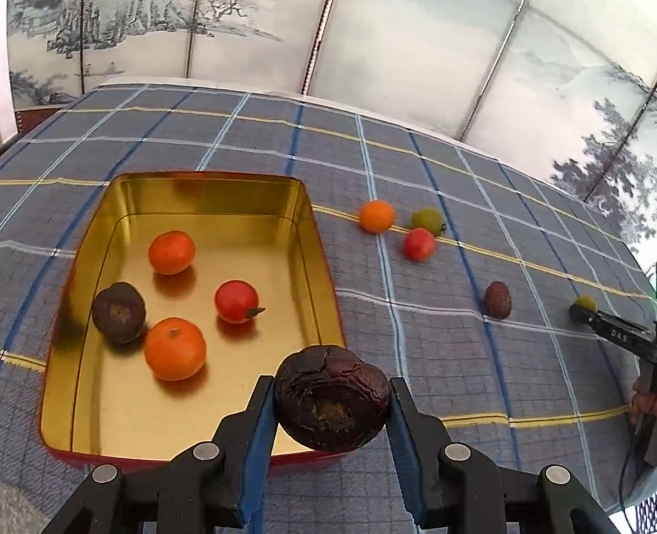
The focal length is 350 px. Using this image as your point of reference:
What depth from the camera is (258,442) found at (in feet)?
0.26

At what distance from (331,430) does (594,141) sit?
3.987 feet

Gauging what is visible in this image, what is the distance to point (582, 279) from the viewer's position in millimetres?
449

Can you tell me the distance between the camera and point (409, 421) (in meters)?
0.08

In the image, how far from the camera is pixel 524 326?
33.1 cm

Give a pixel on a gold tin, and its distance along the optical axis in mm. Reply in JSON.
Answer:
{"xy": [307, 220], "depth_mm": 291}

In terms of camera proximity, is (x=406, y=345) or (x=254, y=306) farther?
(x=406, y=345)

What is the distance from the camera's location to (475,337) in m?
0.30

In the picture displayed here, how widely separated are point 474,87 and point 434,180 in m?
0.62

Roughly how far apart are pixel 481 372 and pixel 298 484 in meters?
0.18

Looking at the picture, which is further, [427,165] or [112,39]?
[112,39]

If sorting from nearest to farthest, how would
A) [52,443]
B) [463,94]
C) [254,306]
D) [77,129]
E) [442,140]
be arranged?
[52,443] → [254,306] → [77,129] → [442,140] → [463,94]

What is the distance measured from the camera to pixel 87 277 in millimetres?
213

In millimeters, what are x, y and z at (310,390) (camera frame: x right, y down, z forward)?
(-5, 36, 97)

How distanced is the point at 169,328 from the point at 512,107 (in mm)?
1090

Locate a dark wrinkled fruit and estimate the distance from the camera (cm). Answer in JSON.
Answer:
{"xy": [331, 403], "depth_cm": 9.6}

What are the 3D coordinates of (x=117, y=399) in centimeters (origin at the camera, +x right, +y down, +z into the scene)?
(-13.9, 8.3, 18.3)

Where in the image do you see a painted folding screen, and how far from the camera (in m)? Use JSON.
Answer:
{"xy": [384, 28], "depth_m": 0.786}

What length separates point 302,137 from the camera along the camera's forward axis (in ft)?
1.62

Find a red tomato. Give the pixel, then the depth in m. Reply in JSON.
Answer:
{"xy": [236, 301], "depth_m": 0.234}

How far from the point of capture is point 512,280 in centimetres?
38.2
